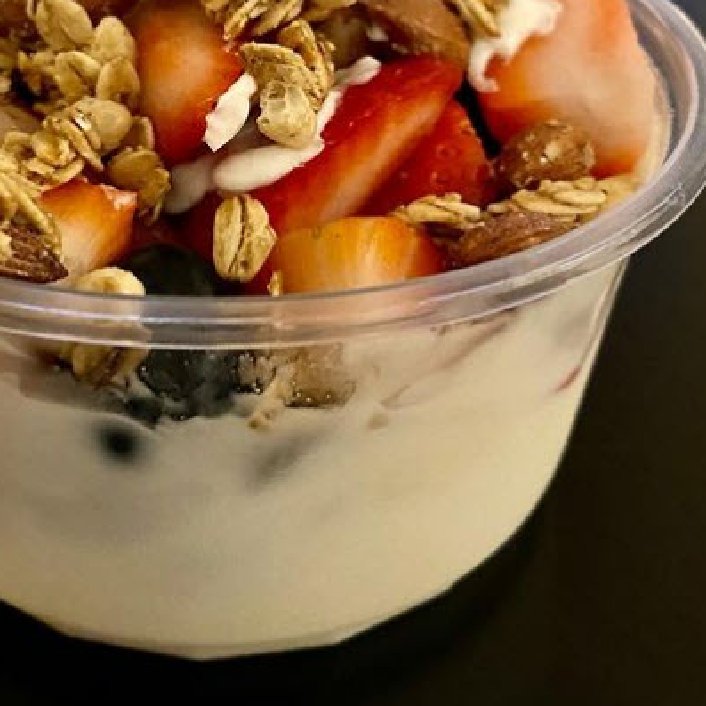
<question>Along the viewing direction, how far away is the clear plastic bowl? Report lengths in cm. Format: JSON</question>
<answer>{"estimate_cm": 23.2}</answer>
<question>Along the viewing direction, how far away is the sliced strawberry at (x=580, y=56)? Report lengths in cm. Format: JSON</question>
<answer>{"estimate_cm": 26.6}</answer>
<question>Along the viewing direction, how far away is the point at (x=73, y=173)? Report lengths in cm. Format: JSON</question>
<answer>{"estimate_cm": 24.0}</answer>
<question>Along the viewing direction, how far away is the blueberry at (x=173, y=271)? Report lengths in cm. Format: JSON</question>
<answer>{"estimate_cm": 23.6}</answer>
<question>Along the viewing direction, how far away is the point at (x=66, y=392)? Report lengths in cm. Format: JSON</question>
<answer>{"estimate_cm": 22.9}</answer>
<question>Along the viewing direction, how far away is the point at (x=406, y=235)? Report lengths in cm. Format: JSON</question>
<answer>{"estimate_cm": 23.9}</answer>
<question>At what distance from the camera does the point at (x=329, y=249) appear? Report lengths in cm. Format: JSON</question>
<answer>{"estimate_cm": 23.6}</answer>
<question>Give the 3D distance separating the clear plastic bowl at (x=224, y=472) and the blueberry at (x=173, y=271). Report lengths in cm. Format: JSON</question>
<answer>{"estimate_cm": 2.3}</answer>
